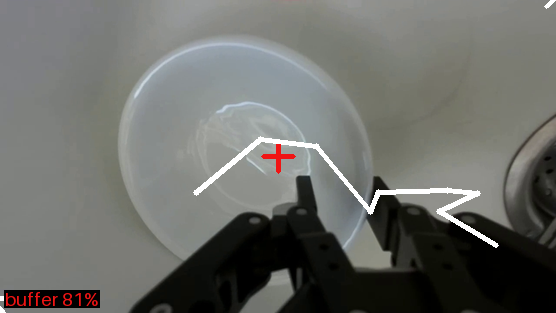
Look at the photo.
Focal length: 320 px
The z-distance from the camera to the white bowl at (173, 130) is 18.4 cm.
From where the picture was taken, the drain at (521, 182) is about 16.3 cm away.
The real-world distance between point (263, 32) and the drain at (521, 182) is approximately 15.4 cm.
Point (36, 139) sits 23.3 cm from the camera.
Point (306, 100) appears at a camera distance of 16.8 cm.
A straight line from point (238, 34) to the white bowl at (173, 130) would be 6.5 cm long.
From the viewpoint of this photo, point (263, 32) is 16.8 cm away.
